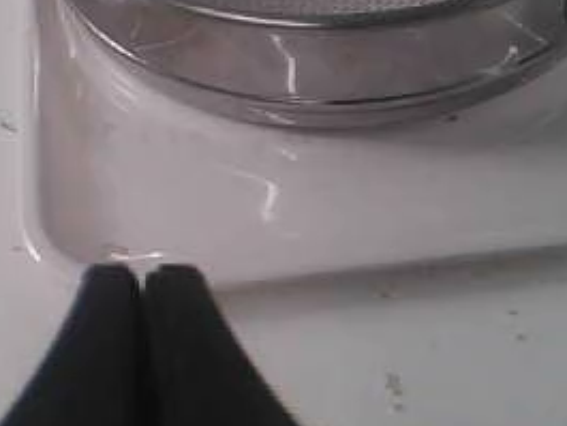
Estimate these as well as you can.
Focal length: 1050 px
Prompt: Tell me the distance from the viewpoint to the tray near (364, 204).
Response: 12.1 inches or so.

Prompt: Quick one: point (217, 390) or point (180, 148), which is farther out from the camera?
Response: Looks like point (180, 148).

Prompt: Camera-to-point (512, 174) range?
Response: It's about 12.4 inches away.

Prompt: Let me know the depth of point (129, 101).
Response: Maybe 13.0 inches.

